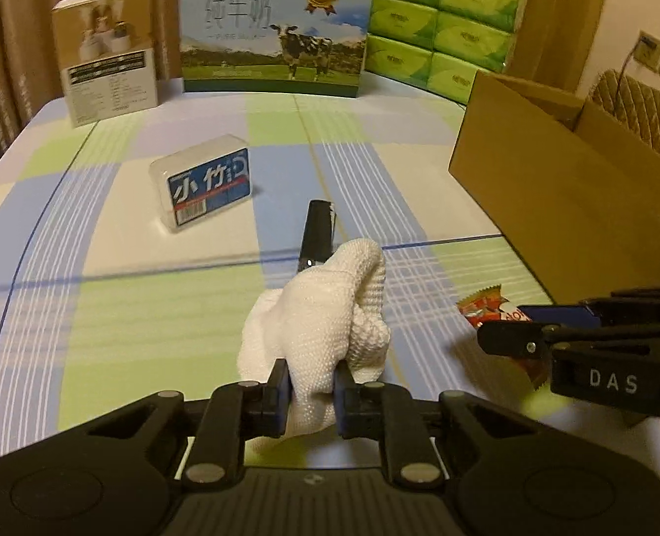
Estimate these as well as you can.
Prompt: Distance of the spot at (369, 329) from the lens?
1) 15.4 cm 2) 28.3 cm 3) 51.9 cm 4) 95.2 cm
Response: 1

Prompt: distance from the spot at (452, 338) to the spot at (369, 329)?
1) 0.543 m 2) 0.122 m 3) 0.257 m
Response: 2

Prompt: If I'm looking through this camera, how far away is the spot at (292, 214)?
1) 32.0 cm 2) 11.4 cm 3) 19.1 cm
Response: 1

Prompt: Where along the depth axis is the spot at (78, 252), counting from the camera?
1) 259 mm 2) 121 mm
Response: 1

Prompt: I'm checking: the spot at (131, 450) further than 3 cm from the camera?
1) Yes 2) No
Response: 1

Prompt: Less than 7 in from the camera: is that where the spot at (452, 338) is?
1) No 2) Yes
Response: 1

